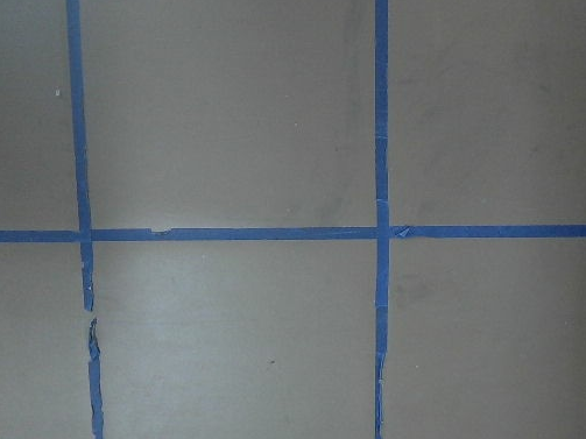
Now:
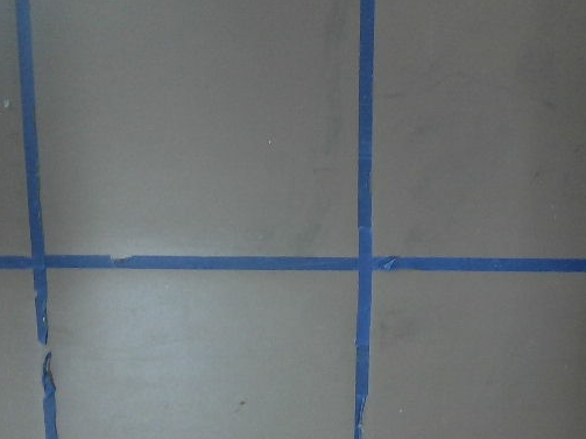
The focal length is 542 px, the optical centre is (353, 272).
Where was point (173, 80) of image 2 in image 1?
[209, 70]
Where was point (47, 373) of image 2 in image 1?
[92, 337]
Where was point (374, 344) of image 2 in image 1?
[391, 305]
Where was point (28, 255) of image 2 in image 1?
[76, 230]
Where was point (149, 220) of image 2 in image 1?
[187, 196]
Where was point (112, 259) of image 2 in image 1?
[153, 232]
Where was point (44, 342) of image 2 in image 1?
[90, 309]
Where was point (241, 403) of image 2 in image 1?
[271, 362]
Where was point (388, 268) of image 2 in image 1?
[403, 236]
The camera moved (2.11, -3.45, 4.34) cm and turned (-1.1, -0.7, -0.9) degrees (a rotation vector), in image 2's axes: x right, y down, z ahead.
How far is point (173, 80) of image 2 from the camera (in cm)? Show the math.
In image 1: (209, 70)
Lens distortion: small
Without the rotation = (209, 70) rotated by (1.1, 0.7, 0.9) degrees = (218, 57)
Shift in x = 218 - 173 = 45 px
Pixels from centre = 218 - 353 = -135 px
Depth = (focal length × move right - pixels from centre × move ahead) / shift = (542 × 2.11 - (-135) × 4.34) / 45 = (1143.62 - (-585.9)) / 45 = 1729.52 / 45 = 38.4 cm
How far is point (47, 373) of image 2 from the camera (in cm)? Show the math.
In image 1: (92, 337)
Lens distortion: small
Without the rotation = (92, 337) rotated by (1.1, 0.7, 0.9) degrees = (100, 322)
Shift in x = 100 - 47 = 53 px
Pixels from centre = 100 - 353 = -253 px
Depth = (focal length × move right - pixels from centre × move ahead) / shift = (542 × 2.11 - (-253) × 4.34) / 53 = (1143.62 - (-1098.02)) / 53 = 2241.64 / 53 = 42.3 cm
